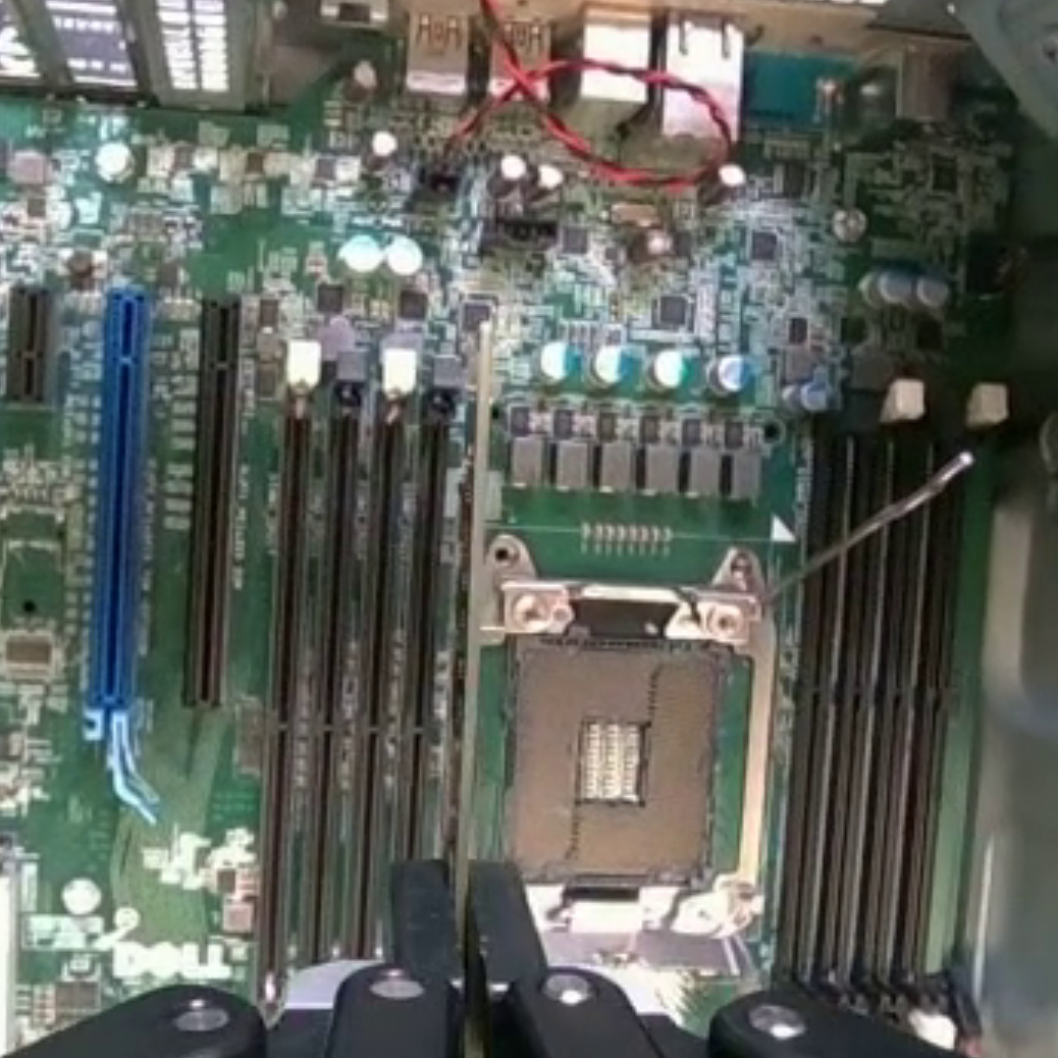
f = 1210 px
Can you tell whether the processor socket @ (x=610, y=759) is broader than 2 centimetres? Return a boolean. True
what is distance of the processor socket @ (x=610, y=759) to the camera The camera is 28.0 centimetres from the processor socket @ (x=610, y=759).
